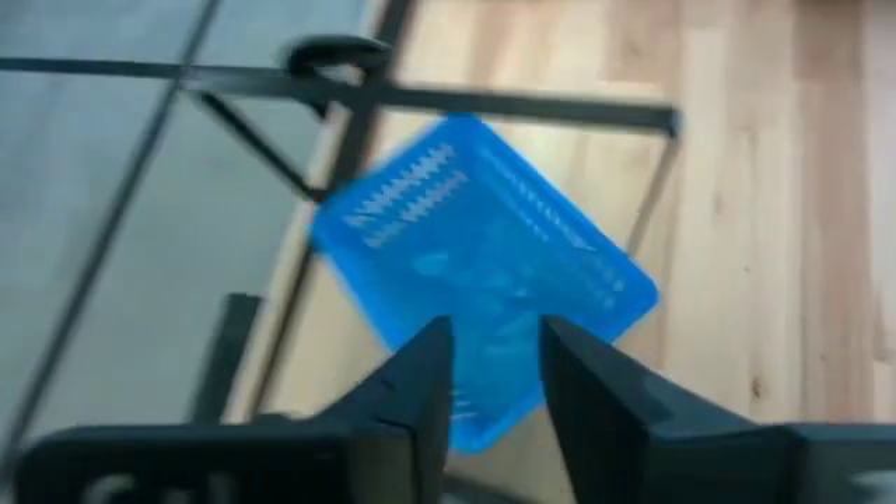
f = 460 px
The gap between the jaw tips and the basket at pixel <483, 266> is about 0.17 m.
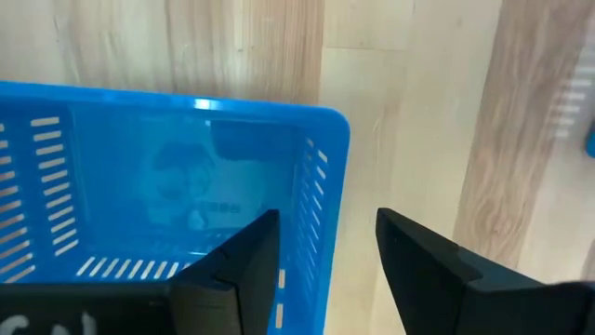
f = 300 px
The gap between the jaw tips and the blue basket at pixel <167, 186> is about 0.11 m.
